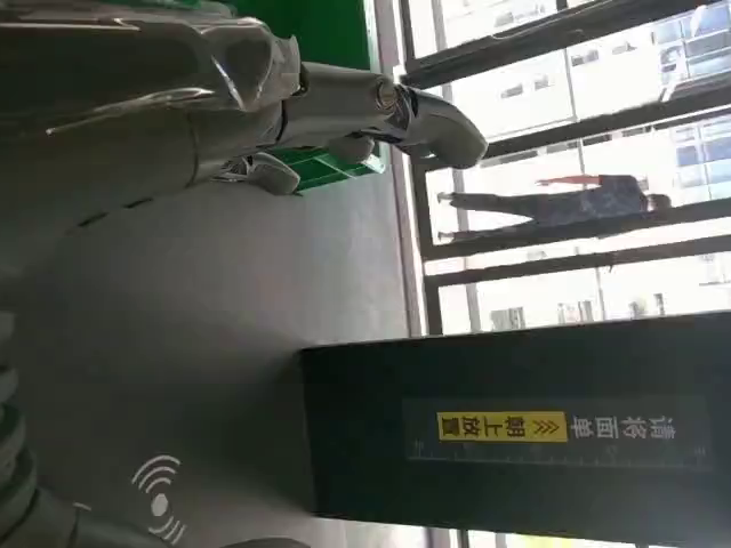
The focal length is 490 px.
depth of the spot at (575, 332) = 233 millimeters
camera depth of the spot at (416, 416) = 268 millimeters
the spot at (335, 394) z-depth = 296 millimeters
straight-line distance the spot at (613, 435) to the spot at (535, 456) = 37 millimeters
